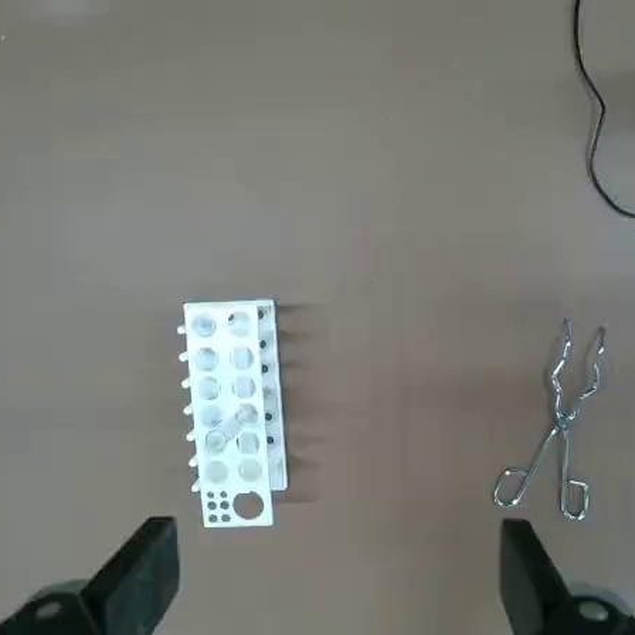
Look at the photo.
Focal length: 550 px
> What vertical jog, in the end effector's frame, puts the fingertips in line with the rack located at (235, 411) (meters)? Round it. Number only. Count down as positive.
0.06
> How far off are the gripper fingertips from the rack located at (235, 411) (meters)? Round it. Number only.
0.40
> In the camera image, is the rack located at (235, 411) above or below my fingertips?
above
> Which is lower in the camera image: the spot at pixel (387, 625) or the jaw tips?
the spot at pixel (387, 625)
